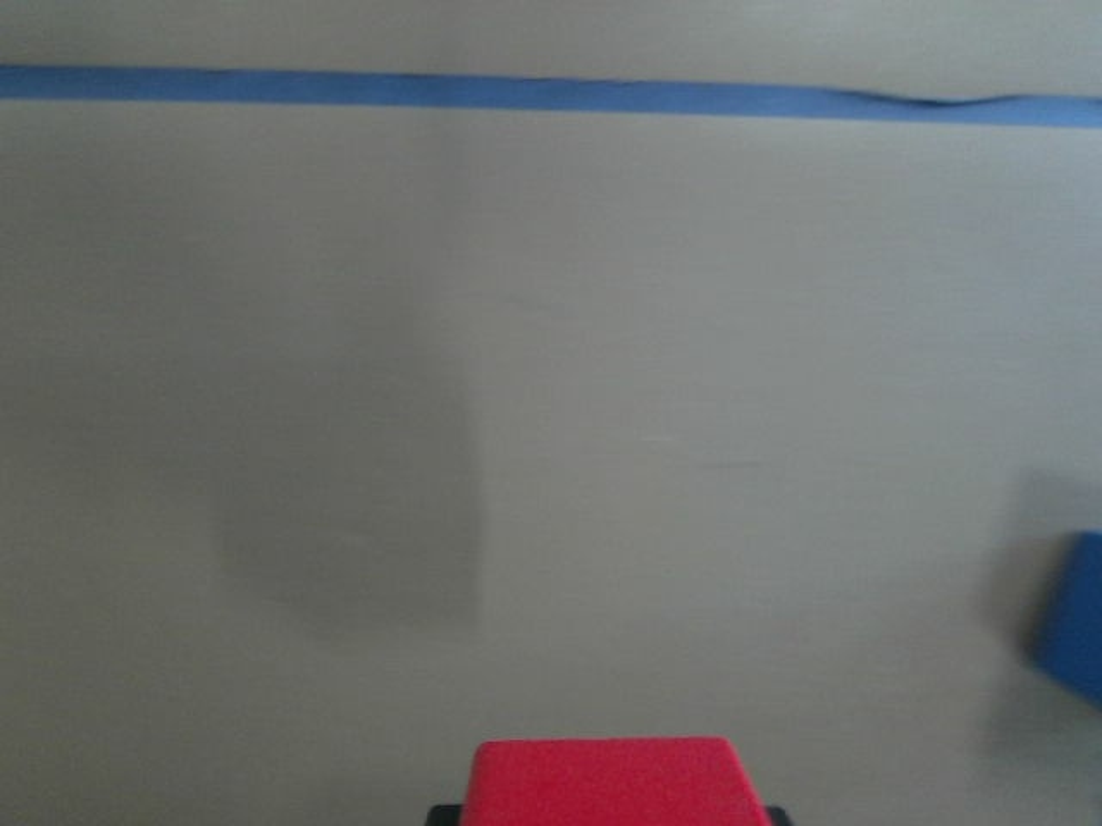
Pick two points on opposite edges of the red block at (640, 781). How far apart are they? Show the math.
Actual size ≈ 4.9 cm
Edges: (470, 781), (749, 781)
Size in pixels = 749 - 470 = 279 px
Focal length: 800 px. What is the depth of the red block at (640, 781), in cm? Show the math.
Distance = focal length * actual size / size in pixels = 800 * 4.9 / 279 = 14.1 cm
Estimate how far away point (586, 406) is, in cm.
25.0
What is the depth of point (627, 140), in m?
0.25
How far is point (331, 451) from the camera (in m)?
0.24
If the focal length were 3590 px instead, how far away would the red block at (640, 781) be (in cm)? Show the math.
Distance = focal length * actual size / size in pixels = 3590 * 4.9 / 279 = 63.1 cm
